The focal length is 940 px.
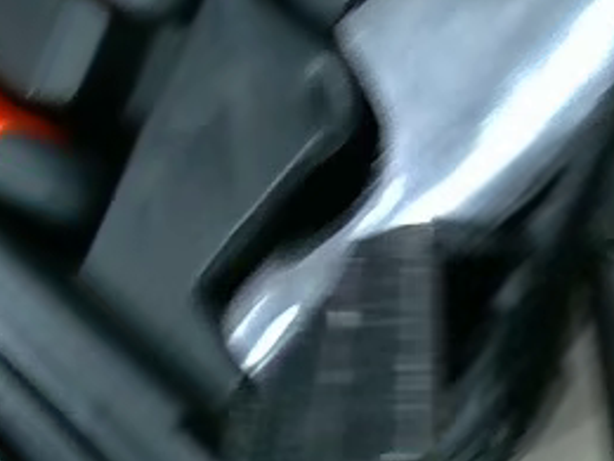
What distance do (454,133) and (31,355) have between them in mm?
78

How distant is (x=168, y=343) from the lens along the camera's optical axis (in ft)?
0.454

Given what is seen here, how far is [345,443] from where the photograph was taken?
0.222 ft

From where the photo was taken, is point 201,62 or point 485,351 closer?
point 485,351

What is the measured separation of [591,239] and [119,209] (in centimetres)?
7.3

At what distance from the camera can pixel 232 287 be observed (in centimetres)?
13.4

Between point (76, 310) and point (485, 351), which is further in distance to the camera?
point (76, 310)

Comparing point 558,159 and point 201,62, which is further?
point 201,62

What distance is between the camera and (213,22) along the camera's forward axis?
0.452 feet

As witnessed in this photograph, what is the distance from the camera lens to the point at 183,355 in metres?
0.137

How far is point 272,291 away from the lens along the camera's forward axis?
0.406 ft

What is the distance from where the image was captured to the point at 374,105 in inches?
4.74

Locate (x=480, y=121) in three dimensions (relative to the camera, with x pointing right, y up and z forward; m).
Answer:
(0.020, 0.012, 0.105)

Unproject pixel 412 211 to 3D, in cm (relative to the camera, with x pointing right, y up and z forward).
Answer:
(1.2, 0.2, 10.6)

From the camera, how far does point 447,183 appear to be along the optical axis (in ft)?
0.341

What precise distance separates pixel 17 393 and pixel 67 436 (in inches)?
0.49

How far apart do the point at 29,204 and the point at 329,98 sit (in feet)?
0.184

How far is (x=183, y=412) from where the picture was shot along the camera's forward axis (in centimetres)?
13.3

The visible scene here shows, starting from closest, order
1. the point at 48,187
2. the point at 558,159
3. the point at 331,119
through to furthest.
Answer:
the point at 558,159 < the point at 331,119 < the point at 48,187

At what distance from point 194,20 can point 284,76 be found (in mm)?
21

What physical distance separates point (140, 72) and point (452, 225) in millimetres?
67

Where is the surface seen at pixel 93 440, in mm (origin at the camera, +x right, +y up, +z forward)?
(-30, -30, 142)

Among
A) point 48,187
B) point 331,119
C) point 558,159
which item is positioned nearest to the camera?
point 558,159
